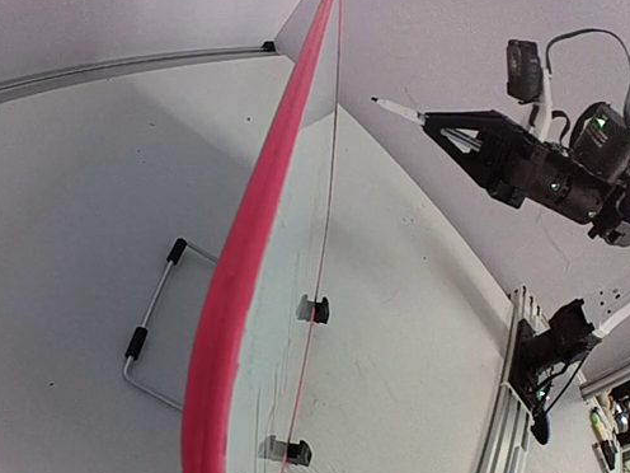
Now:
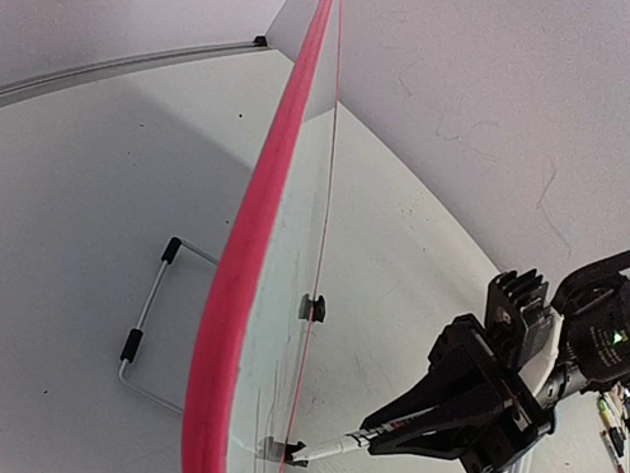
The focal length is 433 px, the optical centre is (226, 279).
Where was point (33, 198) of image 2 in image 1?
[42, 193]
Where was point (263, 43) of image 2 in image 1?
[271, 49]
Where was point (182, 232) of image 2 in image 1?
[188, 233]
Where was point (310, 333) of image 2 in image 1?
[312, 335]
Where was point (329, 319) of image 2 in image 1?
[331, 322]
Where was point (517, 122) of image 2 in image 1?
hidden
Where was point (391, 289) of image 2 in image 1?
[392, 296]
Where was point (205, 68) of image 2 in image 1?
[213, 70]
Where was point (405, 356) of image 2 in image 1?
[406, 363]
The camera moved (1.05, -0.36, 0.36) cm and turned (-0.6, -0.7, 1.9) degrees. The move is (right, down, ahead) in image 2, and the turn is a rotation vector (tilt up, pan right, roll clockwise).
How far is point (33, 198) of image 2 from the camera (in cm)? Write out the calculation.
Same point in image 1: (42, 193)
Lens distortion: too large to triangulate
Estimated depth ~ 37.4 cm
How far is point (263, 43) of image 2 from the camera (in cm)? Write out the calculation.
Same point in image 1: (271, 49)
Lens distortion: too large to triangulate
Estimated depth ~ 86.6 cm
